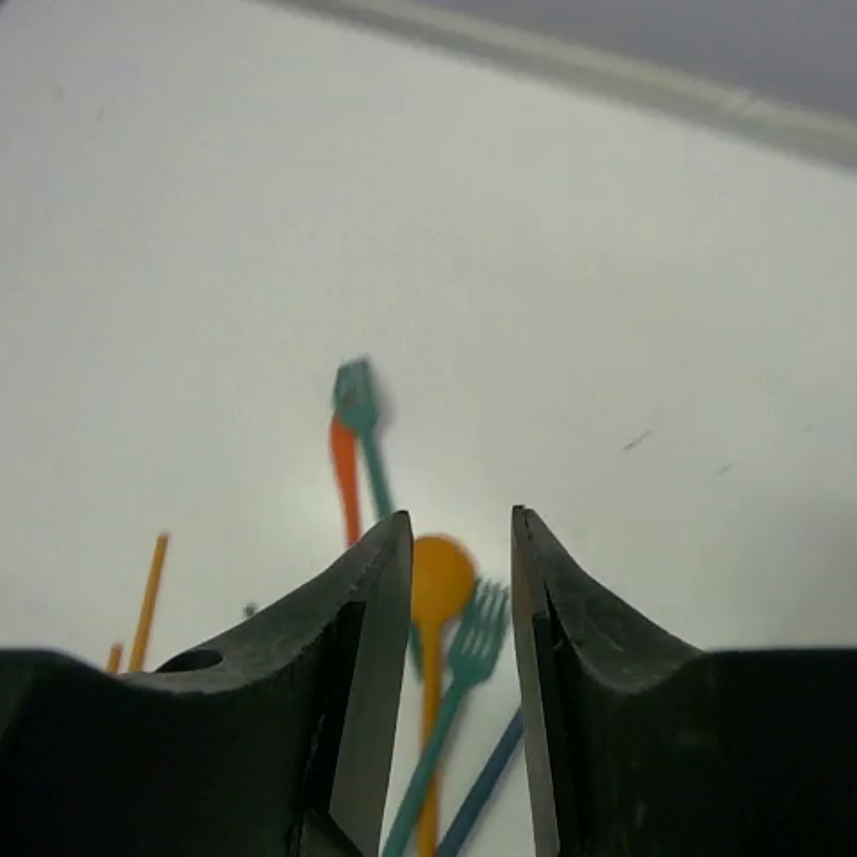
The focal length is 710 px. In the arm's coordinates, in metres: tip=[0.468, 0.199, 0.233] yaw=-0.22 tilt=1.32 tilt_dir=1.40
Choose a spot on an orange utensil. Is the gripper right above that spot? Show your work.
Orange utensil: at (345, 445)
Where the gripper would land: (556, 654)
Gap right in the image ≈ -0.108 m
Gap up in the image ≈ 0.110 m
Image right, in the arm's axes = (cos(yaw), sin(yaw)) = (cos(-0.22), sin(-0.22)) = (0.976, -0.218)
Image up, in the arm's axes = (-sin(yaw), cos(yaw)) = (0.218, 0.976)
Move = gap right · image right + gap up · image up = -0.108 · (0.976, -0.218) + 0.110 · (0.218, 0.976) = (-0.081, 0.131) m
Goal = tip + move = (0.468, 0.199) + (-0.081, 0.131) = (0.387, 0.330) m
Distance to move = √((-0.081)² + 0.131²) = 0.154 m
Lined up (within 0.02 m)? 0.154 ≥ 0.02, so no
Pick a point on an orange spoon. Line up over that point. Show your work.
Orange spoon: at (440, 572)
Where the gripper would land: (556, 654)
Gap right in the image ≈ -0.054 m
Gap up in the image ≈ 0.038 m
Image right, in the arm's axes = (cos(yaw), sin(yaw)) = (cos(-0.22), sin(-0.22)) = (0.976, -0.218)
Image up, in the arm's axes = (-sin(yaw), cos(yaw)) = (0.218, 0.976)
Move = gap right · image right + gap up · image up = -0.054 · (0.976, -0.218) + 0.038 · (0.218, 0.976) = (-0.044, 0.049) m
Goal = tip + move = (0.468, 0.199) + (-0.044, 0.049) = (0.424, 0.248) m
Distance to move = √((-0.044)² + 0.049²) = 0.066 m
Lined up before the move (within 0.02 m)? 0.066 ≥ 0.02, so no
